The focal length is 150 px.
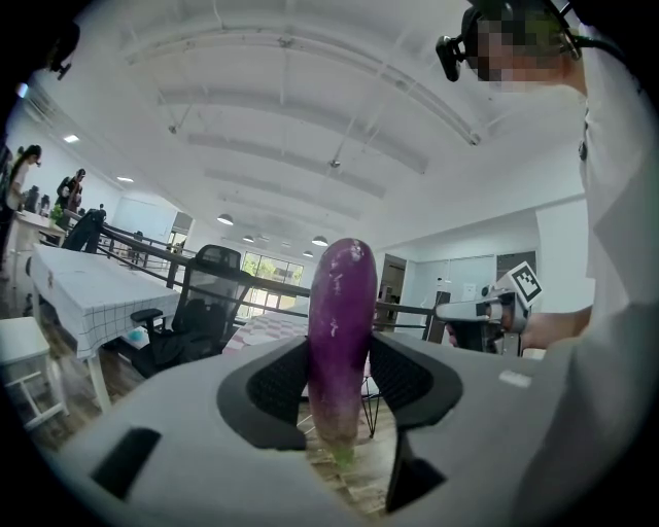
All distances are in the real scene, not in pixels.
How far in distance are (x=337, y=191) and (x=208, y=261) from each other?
12.837ft

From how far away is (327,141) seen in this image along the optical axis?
8.674 feet

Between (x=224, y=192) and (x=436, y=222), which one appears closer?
(x=436, y=222)

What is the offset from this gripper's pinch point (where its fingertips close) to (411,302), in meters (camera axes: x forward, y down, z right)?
(4.425, 1.217, 2.438)

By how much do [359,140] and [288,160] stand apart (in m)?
1.854

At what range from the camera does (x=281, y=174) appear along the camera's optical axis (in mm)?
3865

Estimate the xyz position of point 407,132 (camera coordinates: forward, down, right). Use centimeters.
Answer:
(200.7, -217.3, 122.7)

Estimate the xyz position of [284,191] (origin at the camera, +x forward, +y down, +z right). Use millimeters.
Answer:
(4496, -2189, -1528)

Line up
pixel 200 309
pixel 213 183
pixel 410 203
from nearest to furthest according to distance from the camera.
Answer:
pixel 200 309, pixel 410 203, pixel 213 183

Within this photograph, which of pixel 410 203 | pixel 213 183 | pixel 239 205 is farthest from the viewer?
pixel 239 205

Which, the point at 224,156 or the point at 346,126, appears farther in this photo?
the point at 224,156

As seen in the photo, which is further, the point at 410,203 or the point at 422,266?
the point at 422,266

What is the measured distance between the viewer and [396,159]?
7.939 ft

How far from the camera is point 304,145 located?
112.89 inches

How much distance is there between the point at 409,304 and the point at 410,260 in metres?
1.388

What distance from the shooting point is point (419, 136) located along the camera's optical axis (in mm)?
2001

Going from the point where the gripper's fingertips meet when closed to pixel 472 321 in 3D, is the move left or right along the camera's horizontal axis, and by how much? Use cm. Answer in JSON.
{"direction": "right", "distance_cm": 19.2}

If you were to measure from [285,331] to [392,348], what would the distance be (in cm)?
102.9

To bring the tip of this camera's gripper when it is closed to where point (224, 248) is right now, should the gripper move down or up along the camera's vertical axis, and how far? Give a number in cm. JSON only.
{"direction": "up", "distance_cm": 15.1}

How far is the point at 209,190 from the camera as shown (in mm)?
4405

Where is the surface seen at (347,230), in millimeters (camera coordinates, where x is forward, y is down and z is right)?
(5911, -1234, 532)

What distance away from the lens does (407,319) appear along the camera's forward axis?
4275 mm

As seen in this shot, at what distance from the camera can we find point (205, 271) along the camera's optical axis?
0.932 meters

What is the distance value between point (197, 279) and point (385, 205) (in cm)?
422.7

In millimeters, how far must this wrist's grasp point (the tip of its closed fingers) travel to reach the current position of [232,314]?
1130

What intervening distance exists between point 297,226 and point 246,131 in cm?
408.9

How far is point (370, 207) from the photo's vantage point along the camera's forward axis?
4.508 meters
